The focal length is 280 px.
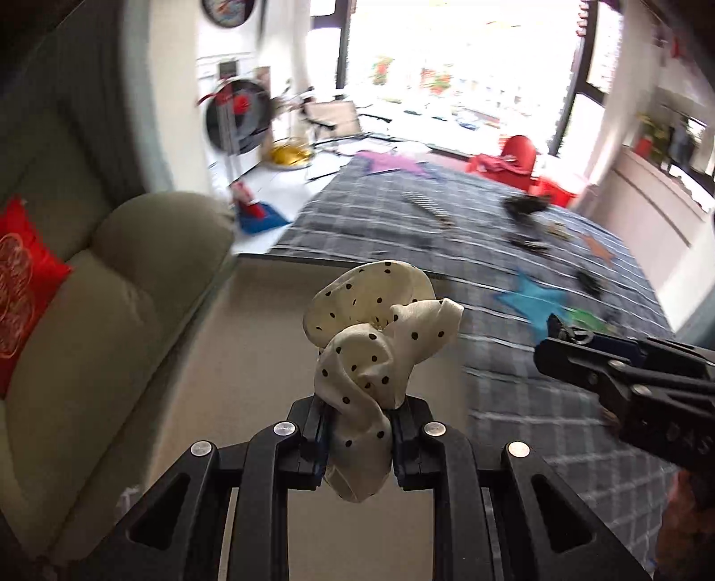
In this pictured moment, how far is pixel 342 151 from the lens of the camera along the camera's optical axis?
56.23 inches

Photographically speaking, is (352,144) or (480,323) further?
(352,144)

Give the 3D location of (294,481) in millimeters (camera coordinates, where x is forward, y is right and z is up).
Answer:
(65, -18, -49)

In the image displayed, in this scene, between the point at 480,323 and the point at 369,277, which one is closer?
the point at 369,277

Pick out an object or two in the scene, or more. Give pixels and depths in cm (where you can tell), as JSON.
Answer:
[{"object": "beige sofa", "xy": [90, 313]}, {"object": "cream scrunchie", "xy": [371, 353], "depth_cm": 8.9}, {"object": "red chair", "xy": [519, 156], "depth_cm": 143.5}, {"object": "grey checked blanket", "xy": [514, 402], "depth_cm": 20.3}, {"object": "beige tray", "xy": [250, 348], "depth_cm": 21.4}]

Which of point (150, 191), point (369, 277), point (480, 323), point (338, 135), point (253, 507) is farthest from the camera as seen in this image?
point (338, 135)

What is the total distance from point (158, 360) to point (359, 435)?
45.4 cm

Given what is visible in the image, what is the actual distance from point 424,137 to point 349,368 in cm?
224.4

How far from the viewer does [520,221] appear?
417 millimetres

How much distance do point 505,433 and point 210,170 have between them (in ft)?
4.23

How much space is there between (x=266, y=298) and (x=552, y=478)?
24.9cm

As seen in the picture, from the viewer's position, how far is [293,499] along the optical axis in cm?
14.3

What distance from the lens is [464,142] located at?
1.77m

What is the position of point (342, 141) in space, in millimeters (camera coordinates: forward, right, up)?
(1487, -108, 1015)

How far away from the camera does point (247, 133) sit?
138.1cm

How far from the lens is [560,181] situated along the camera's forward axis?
1.45m

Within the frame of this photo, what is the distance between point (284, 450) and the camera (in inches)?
2.80

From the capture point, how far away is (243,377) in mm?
197
